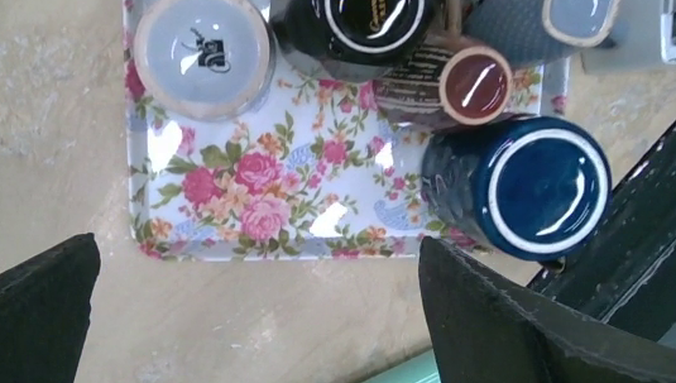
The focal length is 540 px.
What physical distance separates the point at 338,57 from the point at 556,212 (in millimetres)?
156

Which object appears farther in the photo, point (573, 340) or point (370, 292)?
point (370, 292)

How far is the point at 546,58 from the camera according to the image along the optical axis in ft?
1.059

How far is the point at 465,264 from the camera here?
0.391 feet

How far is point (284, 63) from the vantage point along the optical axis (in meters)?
0.356

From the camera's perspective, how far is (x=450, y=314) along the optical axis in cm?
12.4

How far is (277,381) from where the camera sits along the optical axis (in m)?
0.410

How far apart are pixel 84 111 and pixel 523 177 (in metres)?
0.275

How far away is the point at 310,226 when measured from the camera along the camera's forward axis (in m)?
0.385

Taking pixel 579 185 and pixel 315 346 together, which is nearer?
pixel 579 185

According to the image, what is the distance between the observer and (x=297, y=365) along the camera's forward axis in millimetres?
411

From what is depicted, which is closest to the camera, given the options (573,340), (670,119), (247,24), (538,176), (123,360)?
(573,340)

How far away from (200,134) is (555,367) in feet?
1.014

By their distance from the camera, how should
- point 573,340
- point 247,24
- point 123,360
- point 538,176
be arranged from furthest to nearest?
point 123,360
point 538,176
point 247,24
point 573,340

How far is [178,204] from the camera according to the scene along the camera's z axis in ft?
1.194

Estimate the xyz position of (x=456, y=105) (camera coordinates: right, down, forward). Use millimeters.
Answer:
(63, -46, 295)

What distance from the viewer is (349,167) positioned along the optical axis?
1.245ft

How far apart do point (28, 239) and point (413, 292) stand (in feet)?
0.905

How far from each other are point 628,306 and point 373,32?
12.75 inches

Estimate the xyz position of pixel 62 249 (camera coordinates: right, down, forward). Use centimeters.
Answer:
(-6.4, 1.4, 12.1)

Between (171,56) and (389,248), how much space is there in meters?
0.207

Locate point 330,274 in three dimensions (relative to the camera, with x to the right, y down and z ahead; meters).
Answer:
(-0.007, 0.060, 0.399)

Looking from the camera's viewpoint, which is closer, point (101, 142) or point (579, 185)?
point (579, 185)
